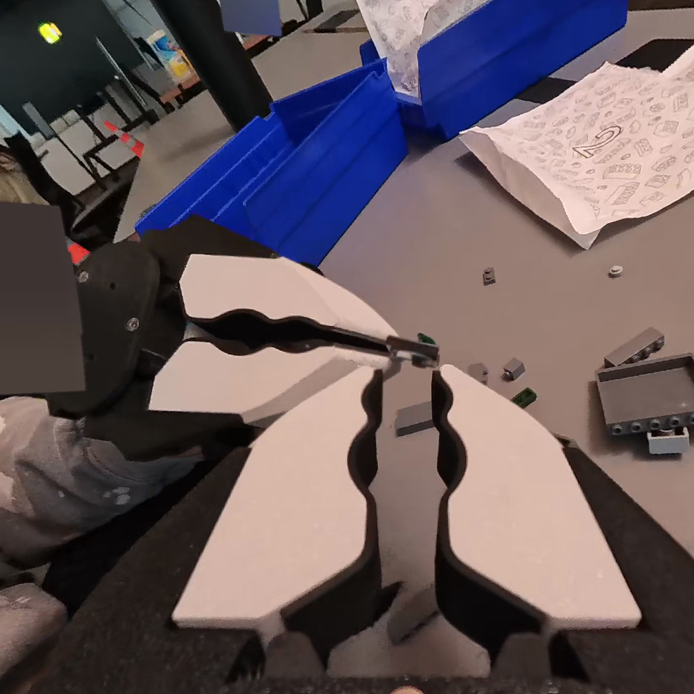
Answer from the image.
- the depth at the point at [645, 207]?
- 313 millimeters
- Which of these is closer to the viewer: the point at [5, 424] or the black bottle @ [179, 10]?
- The point at [5, 424]
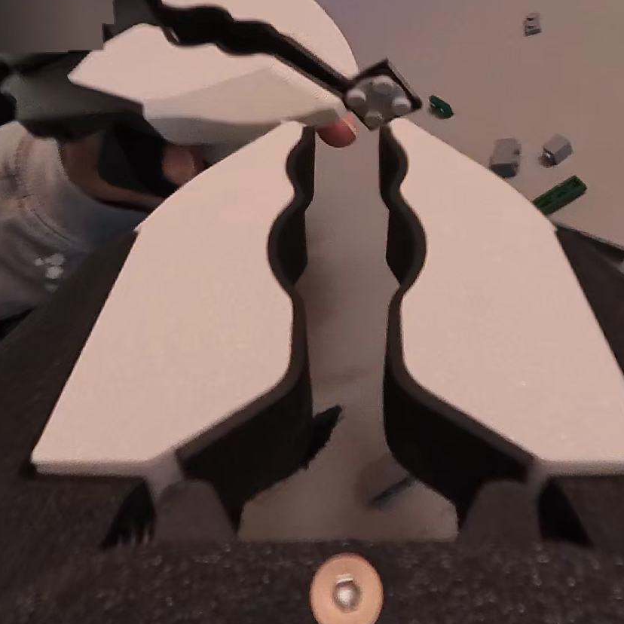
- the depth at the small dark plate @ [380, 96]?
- 141 millimeters
